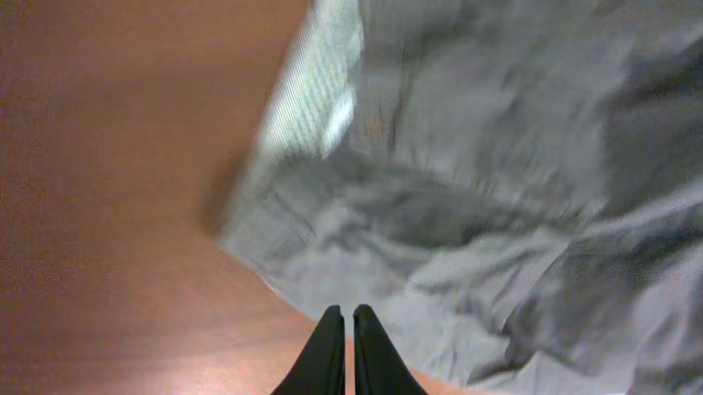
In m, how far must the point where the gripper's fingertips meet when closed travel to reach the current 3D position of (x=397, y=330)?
0.226

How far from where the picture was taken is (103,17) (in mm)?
310

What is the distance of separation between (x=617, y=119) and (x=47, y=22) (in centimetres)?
52.3

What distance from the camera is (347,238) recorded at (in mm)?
308

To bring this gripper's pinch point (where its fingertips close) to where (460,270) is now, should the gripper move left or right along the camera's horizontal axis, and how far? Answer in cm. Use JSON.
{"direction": "right", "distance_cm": 9.2}

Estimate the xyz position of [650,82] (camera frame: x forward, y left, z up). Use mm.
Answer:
(332, -281, 109)

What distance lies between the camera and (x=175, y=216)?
1.055ft

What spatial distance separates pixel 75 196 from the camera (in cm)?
31.7

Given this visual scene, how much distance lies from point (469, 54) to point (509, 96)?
5.3cm

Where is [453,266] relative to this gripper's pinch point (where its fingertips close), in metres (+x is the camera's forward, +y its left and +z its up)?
(0.206, -0.086, -0.024)

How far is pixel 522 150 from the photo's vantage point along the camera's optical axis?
0.332 m

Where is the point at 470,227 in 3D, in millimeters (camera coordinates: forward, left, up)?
(309, -102, -25)

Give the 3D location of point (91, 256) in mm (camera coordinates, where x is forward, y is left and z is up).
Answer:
(320, 237, -53)

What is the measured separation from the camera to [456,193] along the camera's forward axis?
33.0 cm

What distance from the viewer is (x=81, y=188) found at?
0.317 metres

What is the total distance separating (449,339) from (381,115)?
0.207 meters

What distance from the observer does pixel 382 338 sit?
7.2 centimetres

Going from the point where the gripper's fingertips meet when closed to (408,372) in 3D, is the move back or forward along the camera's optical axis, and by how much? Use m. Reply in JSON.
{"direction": "back", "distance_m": 0.035}

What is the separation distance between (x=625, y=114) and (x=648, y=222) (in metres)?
0.102

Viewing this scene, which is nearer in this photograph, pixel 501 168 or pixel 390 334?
pixel 390 334

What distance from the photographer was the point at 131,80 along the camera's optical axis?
31.4cm

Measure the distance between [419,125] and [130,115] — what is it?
0.260 metres

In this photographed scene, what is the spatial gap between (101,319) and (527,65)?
45.7 centimetres
